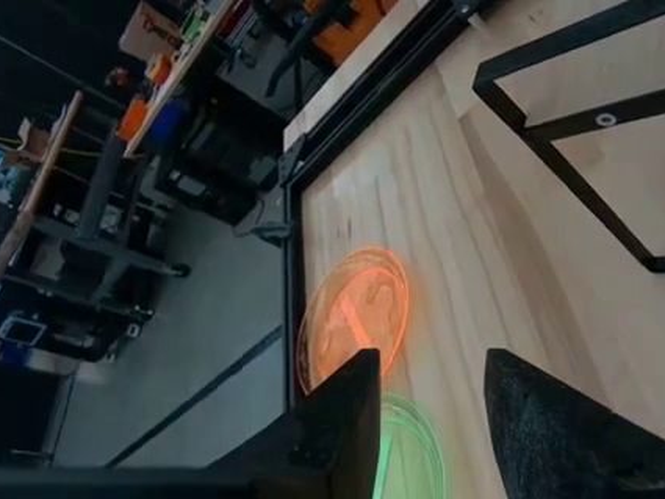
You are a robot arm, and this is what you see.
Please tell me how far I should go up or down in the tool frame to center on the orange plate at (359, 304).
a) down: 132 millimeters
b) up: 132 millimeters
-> a)
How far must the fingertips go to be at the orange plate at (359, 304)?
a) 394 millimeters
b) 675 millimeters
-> a)
